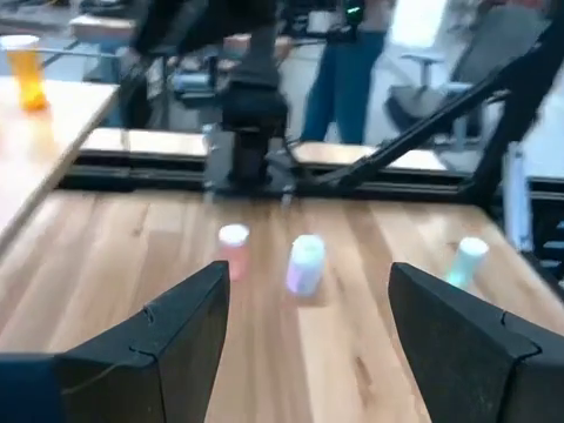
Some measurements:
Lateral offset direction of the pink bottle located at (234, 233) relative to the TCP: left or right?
left

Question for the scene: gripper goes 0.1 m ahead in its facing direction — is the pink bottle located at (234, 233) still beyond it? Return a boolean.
true

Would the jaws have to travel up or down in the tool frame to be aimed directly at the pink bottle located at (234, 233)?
down

